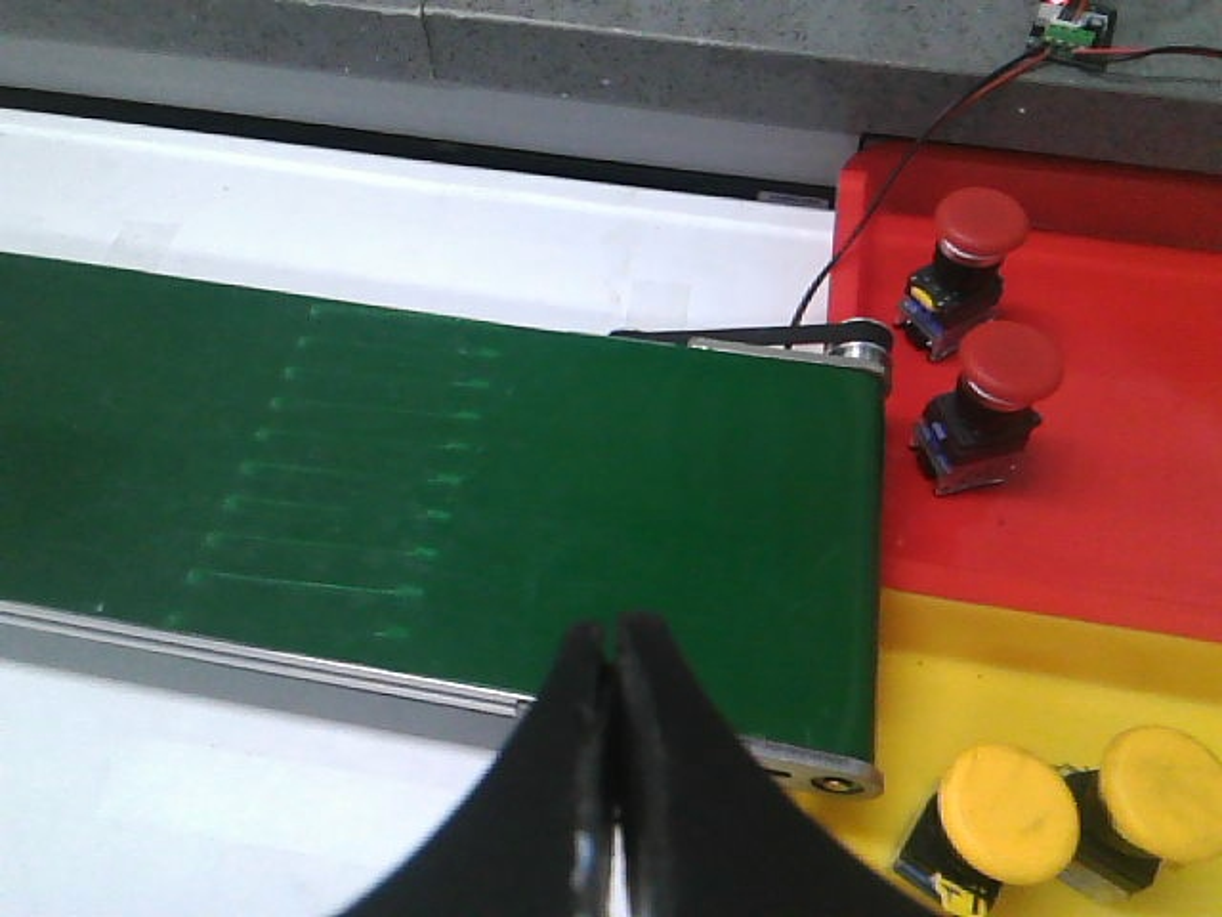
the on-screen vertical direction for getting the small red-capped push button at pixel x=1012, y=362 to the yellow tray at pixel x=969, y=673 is down
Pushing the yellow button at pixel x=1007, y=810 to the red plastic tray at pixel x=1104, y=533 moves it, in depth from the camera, farther
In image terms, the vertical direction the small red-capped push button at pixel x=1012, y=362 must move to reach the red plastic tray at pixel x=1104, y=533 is down.
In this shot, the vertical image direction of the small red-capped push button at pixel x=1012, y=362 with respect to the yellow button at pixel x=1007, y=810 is up.
